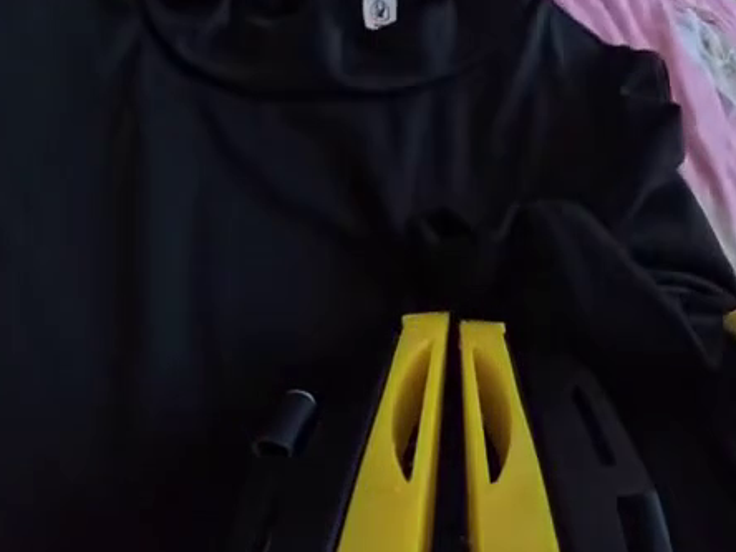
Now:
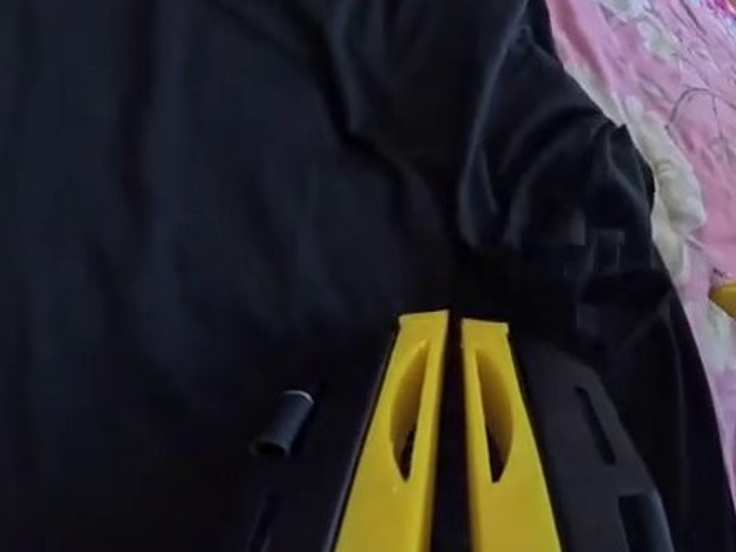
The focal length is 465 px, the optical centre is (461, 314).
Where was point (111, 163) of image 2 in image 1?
[108, 448]
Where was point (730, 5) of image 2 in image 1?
out of view
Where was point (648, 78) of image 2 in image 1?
out of view
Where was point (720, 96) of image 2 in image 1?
out of view
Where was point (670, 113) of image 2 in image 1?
out of view
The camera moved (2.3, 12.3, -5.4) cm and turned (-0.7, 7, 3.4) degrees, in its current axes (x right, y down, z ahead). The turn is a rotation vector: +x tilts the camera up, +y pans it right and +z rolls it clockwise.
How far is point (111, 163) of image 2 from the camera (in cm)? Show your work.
In image 1: (108, 448)
Lens distortion: too large to triangulate
Depth ≈ 17.2 cm
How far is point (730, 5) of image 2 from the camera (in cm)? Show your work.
In image 1: out of view, so can't triangulate
Depth ≈ 87.6 cm
